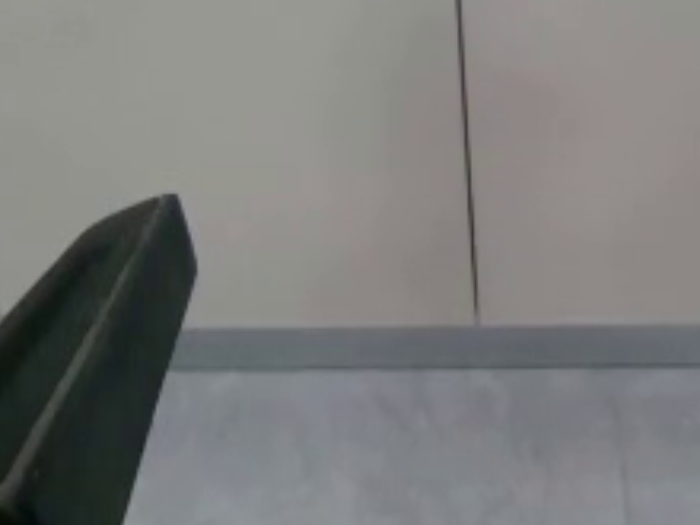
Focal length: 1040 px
**Question:** What is the depth value of the surface at (x=513, y=272), in centimeters? Just the number.
**Answer:** 83.8

**Question:** From the camera, how far is the surface at (x=412, y=112), in centimeters? Just the number.
**Answer:** 73.7

**Question:** How far away does the surface at (x=399, y=198) sit from the point where this was shot, in centimeters? Just the number.
**Answer:** 79.5

**Question:** The surface at (x=345, y=138) — depth, in centimeters? Just the number.
**Answer:** 76.1

